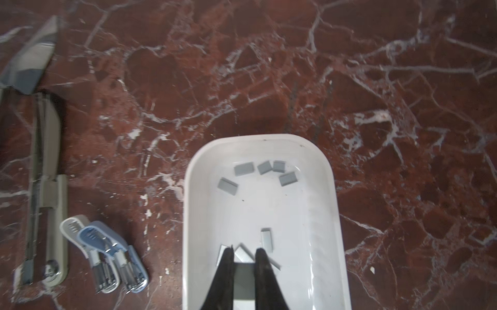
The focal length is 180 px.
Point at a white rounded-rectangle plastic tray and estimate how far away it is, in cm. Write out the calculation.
Location: (188, 188)
Edge pixels: (183, 222), (339, 222)
Span in pixels = 339 − 183 = 156 px
Real span ≈ 16.5 cm
Distance from the camera = focal length × real span ÷ span in pixels = 180 × 16.5 ÷ 156 = 19.0 cm
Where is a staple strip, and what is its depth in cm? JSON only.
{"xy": [243, 279], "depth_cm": 8.4}
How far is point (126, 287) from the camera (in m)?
0.237
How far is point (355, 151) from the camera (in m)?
0.251
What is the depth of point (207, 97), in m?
0.288
